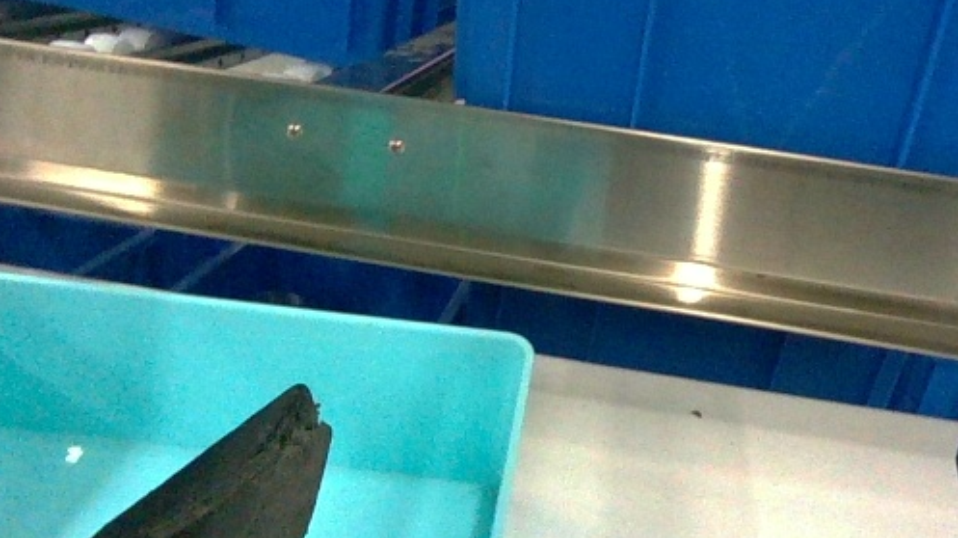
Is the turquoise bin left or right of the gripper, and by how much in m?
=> left: 0.270
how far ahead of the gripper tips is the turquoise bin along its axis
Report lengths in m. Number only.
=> 0.227
